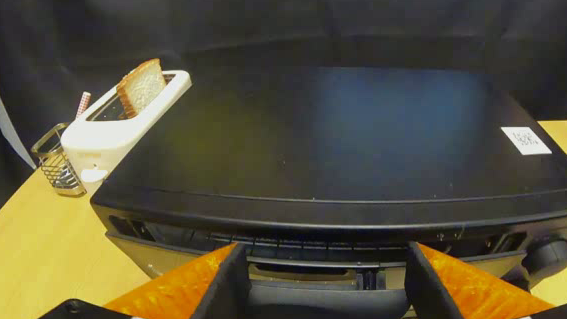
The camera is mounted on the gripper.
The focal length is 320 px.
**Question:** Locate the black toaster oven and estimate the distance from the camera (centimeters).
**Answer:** 335,144, 20 centimeters

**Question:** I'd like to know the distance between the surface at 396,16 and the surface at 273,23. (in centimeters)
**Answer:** 22

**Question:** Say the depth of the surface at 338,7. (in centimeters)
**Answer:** 49

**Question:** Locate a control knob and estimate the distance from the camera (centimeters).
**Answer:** 548,251, 13 centimeters

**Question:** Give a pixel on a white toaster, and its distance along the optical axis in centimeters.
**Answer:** 117,129, 29 centimeters

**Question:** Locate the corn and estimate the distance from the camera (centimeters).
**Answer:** Corn not visible

